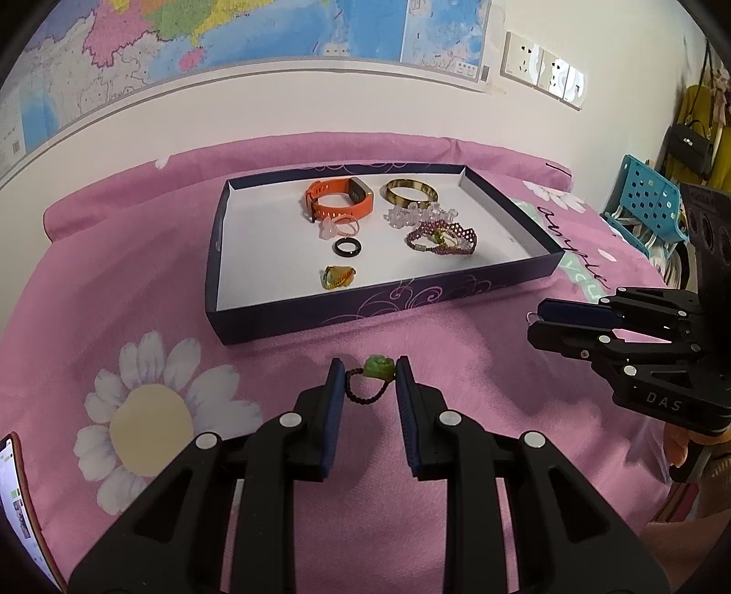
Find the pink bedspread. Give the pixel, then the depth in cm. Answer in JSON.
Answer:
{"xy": [137, 274], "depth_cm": 18.4}

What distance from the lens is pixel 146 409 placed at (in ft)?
0.386

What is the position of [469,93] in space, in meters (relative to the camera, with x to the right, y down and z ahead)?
(0.161, -0.317, 0.338)

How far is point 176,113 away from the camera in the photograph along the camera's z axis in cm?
24.5

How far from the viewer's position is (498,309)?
0.662ft

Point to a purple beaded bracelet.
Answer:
[441, 238]

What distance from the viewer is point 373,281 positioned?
207 millimetres

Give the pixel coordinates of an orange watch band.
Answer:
(341, 201)

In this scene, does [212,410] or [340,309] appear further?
[340,309]

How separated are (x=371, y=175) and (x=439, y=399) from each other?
0.275 meters

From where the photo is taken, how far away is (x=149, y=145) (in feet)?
0.844

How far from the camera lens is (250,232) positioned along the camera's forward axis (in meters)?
0.233

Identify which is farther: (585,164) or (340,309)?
(585,164)

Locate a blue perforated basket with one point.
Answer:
(649, 201)

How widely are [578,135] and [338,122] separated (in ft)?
1.778

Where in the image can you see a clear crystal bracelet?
(416, 215)

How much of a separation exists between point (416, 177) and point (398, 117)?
11.8cm

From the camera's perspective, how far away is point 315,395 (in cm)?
9.5

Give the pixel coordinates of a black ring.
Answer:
(347, 247)

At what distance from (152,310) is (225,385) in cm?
9.1

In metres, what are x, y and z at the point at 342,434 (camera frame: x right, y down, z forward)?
(-0.013, 0.072, 0.131)

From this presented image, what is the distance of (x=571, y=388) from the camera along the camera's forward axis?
15.6 centimetres

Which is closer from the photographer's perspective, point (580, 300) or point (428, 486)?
point (428, 486)
